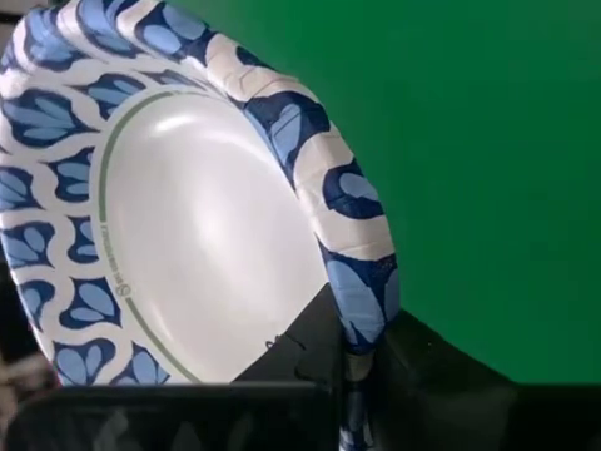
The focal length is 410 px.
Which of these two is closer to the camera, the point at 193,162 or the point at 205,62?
the point at 205,62

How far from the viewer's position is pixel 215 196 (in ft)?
0.519

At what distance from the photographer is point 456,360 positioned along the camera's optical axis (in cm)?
6.4

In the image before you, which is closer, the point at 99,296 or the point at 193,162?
the point at 193,162

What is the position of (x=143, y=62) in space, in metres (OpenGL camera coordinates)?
(-0.048, 0.050, -0.126)

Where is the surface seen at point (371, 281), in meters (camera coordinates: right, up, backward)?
(0.014, -0.011, -0.080)

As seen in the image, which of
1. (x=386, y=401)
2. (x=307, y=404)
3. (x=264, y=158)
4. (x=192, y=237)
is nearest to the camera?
(x=307, y=404)

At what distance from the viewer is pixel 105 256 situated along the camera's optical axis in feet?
0.608

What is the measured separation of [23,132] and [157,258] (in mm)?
70

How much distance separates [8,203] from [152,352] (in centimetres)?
8.6

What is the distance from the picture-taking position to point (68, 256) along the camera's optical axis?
181mm

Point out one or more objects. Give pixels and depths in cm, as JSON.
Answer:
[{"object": "bowl", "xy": [214, 238], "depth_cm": 16.6}]

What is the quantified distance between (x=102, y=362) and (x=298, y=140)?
152 millimetres

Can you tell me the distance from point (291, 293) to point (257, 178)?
0.043 m

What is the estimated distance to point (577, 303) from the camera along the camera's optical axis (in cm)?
21.1

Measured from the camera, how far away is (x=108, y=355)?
18.1cm

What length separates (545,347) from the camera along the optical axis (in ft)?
0.735

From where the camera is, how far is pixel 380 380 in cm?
7.5
